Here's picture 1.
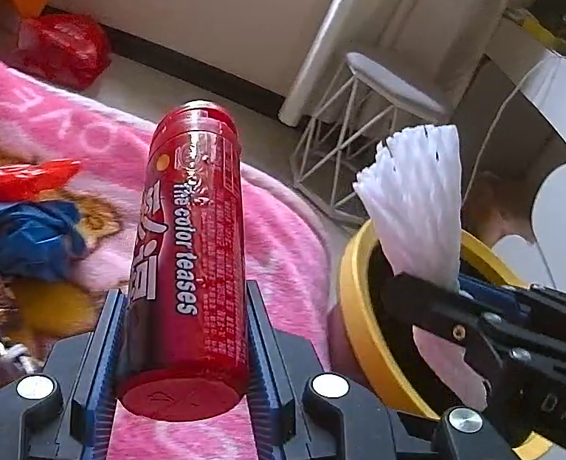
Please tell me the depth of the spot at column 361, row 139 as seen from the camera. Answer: about 156.2 cm
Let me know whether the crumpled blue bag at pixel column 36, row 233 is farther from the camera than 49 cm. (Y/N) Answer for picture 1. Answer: N
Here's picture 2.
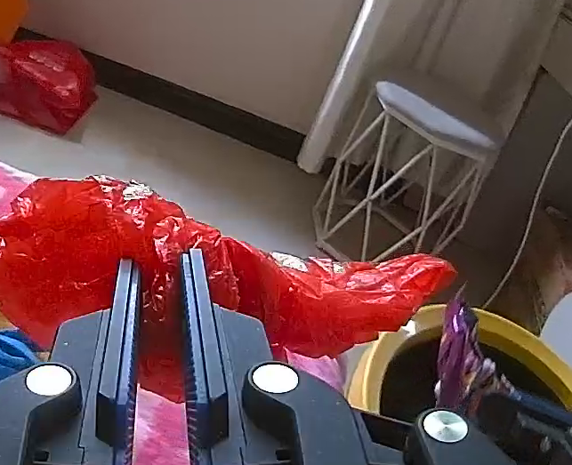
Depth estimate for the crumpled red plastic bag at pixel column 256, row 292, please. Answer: about 14.7 cm
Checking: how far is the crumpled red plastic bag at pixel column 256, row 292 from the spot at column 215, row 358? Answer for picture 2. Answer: about 5.9 cm
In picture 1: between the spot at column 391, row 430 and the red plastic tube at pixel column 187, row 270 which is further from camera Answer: the red plastic tube at pixel column 187, row 270
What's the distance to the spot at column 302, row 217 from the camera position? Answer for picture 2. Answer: about 146.7 cm
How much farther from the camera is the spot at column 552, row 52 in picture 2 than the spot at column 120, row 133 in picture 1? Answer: 89.6 cm
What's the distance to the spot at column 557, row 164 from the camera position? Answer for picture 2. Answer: about 145.1 cm
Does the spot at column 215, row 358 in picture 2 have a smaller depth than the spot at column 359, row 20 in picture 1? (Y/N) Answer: Y
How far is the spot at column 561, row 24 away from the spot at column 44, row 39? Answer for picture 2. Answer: about 152.7 cm
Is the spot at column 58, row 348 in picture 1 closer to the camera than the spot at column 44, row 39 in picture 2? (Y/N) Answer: Y
